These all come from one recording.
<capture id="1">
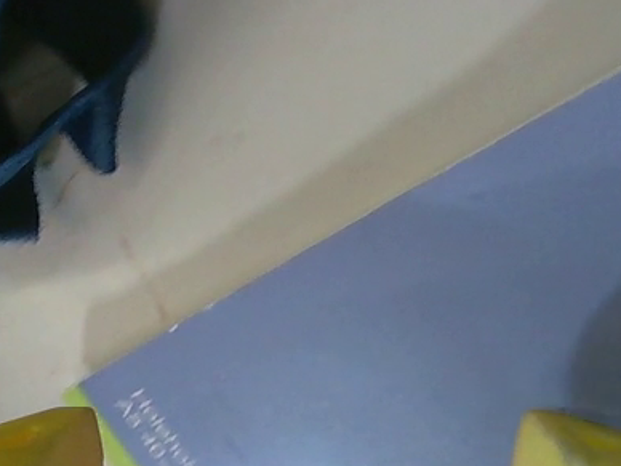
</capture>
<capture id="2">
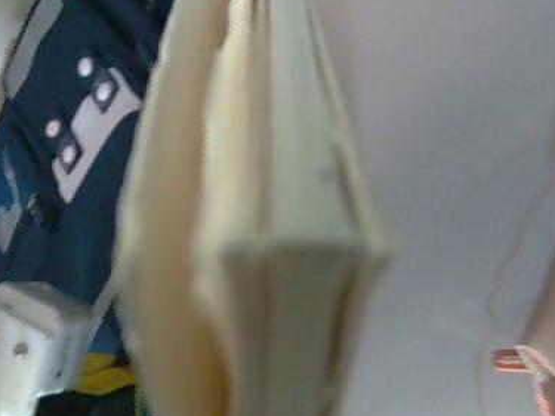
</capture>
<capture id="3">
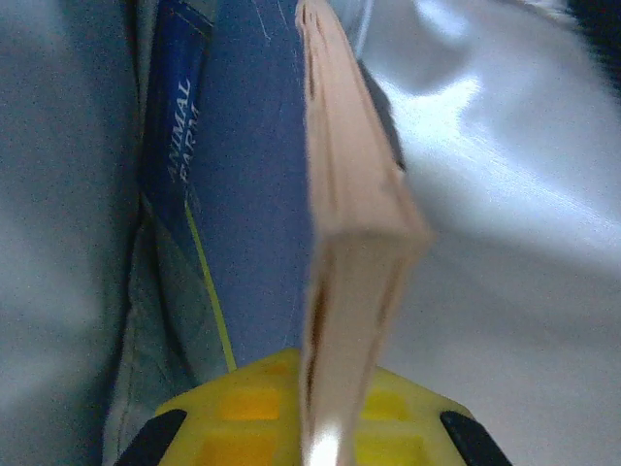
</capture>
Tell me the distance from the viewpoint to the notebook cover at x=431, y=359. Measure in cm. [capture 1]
About 10.3 cm.
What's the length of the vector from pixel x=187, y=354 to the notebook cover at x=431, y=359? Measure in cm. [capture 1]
About 5.4 cm.
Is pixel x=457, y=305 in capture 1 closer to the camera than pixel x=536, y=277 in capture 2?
Yes.
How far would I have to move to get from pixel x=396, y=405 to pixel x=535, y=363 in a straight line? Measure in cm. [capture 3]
About 8.8 cm.
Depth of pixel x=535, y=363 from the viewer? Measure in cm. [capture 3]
About 13.1 cm.
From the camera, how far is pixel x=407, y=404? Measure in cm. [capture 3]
About 6.7 cm.
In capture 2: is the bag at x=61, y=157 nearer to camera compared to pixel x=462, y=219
No.
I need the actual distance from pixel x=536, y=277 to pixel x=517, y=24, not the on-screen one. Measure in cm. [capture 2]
About 11.6 cm.
